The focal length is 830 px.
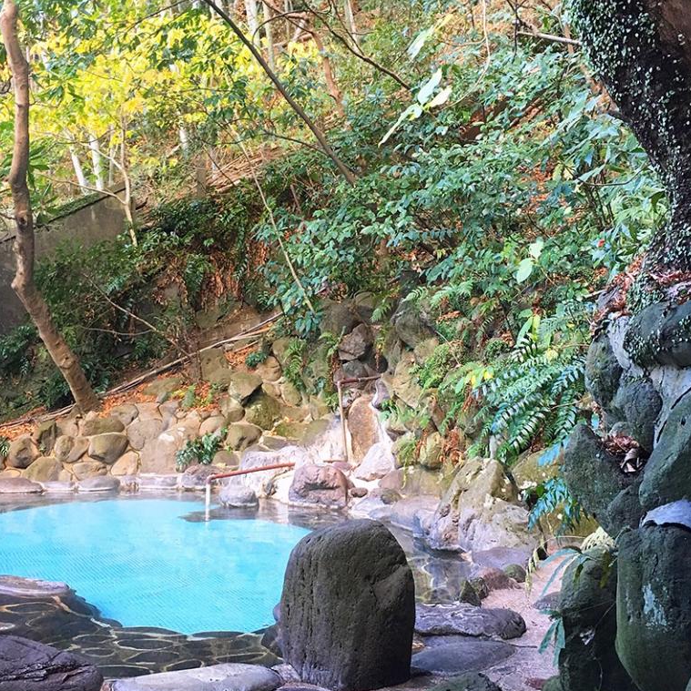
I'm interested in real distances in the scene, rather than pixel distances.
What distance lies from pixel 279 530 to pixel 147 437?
3.48 meters

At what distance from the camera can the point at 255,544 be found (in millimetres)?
7859

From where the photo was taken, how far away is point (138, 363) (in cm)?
1288

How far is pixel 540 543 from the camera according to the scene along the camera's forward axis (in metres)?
5.99

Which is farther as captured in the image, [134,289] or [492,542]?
[134,289]

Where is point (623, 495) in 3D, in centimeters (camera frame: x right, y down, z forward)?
(85, 46, 256)

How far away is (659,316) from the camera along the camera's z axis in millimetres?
2494

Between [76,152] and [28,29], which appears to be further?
[76,152]

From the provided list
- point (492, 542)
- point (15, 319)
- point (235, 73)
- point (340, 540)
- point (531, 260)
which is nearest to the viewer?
point (340, 540)

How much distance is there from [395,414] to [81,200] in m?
7.51

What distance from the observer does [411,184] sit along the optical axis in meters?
9.06

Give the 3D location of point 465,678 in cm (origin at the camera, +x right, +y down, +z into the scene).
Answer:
(45, 125, 311)

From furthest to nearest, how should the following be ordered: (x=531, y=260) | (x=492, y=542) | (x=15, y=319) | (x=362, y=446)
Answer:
(x=15, y=319) → (x=362, y=446) → (x=492, y=542) → (x=531, y=260)

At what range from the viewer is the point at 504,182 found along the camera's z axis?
780 cm

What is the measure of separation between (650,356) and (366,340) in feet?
25.1

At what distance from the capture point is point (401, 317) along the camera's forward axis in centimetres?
935

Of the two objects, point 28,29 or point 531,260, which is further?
point 28,29

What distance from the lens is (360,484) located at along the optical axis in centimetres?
900

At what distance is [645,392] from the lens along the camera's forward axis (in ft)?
8.48

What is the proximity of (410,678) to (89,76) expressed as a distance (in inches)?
371

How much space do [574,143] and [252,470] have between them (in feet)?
16.7

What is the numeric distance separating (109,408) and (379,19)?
22.8ft

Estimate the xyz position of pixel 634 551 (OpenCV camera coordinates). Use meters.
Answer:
(0.78, 0.55, 2.25)
